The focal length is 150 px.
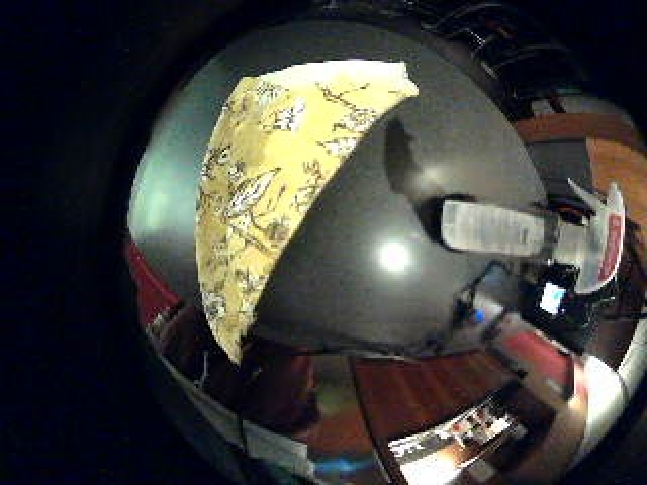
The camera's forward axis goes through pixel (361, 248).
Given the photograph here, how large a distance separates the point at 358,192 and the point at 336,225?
1.91 inches

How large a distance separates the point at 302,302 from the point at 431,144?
0.295m

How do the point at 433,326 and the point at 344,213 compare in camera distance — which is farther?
the point at 433,326

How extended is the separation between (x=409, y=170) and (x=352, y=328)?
246 millimetres

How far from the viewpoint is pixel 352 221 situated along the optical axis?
7.43 inches

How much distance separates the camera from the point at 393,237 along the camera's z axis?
0.201 m

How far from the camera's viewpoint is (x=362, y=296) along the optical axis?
212mm

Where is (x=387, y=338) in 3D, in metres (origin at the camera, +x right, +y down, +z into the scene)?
(0.044, 0.157, 0.239)

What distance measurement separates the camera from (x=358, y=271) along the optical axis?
0.203 metres

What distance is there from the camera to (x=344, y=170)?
173 millimetres

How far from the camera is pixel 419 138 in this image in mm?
180

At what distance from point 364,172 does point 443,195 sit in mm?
121

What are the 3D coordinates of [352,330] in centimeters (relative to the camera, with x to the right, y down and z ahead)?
(-1.4, 13.0, 22.2)

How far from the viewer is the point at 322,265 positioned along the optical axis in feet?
0.632

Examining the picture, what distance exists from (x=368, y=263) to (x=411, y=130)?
0.658 feet

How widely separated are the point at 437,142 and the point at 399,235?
15.9 cm

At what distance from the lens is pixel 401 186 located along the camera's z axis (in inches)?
7.50

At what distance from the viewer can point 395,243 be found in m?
0.203

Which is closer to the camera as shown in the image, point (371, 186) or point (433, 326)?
point (371, 186)

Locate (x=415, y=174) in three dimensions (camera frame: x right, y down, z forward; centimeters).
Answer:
(7.3, -10.0, 19.0)
